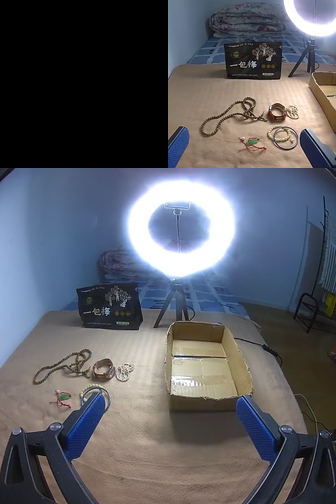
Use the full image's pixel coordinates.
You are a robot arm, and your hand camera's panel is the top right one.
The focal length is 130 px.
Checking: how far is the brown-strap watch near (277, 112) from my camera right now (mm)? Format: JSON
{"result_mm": 412}
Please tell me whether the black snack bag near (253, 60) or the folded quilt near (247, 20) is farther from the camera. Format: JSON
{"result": "folded quilt"}
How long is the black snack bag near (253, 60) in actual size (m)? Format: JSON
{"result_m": 0.234}
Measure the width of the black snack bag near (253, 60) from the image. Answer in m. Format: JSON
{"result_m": 0.161}
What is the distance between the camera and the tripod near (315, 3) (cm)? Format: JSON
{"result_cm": 36.3}
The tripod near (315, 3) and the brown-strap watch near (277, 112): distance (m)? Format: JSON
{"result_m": 0.425}
